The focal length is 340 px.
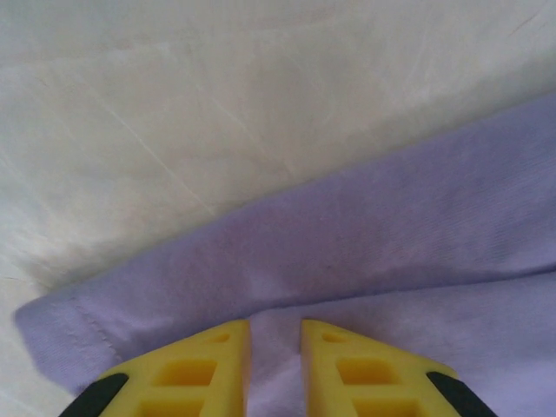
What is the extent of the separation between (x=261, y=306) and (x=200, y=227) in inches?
1.15

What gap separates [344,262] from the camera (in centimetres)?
9.6

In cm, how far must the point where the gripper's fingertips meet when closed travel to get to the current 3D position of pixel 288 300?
1.2

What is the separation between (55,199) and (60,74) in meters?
0.036

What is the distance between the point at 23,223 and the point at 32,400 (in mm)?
73

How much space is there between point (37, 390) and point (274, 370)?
0.093 m

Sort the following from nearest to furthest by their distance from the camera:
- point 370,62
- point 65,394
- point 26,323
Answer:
point 370,62, point 26,323, point 65,394

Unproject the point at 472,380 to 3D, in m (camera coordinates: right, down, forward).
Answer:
(0.061, 0.052, 0.103)

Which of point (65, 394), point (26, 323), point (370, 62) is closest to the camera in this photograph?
point (370, 62)

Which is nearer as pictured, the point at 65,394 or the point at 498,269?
the point at 498,269

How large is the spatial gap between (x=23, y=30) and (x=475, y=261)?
133 mm

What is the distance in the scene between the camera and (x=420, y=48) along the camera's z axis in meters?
0.080

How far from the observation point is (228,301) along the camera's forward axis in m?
0.100

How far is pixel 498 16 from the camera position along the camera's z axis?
0.077 meters

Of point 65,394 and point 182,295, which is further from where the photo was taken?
point 65,394

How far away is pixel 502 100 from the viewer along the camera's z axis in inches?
3.22

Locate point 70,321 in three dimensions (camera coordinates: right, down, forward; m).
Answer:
(-0.061, 0.034, 0.102)

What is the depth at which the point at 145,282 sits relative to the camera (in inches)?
3.91

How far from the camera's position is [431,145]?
86 millimetres

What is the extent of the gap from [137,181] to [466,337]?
10.5 centimetres

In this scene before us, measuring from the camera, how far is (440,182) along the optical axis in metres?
0.088

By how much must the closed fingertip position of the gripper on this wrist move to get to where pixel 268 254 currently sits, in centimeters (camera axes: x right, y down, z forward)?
(-0.2, -2.2, 0.3)

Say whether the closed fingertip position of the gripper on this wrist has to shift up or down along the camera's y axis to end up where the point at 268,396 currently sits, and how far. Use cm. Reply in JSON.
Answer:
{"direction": "down", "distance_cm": 2.4}

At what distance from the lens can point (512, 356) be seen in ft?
0.326

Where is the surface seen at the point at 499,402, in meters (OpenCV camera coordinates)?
(0.072, 0.061, 0.107)

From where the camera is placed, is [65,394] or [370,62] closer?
[370,62]

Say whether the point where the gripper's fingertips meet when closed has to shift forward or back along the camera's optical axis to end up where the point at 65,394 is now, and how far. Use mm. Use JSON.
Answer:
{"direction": "forward", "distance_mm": 32}
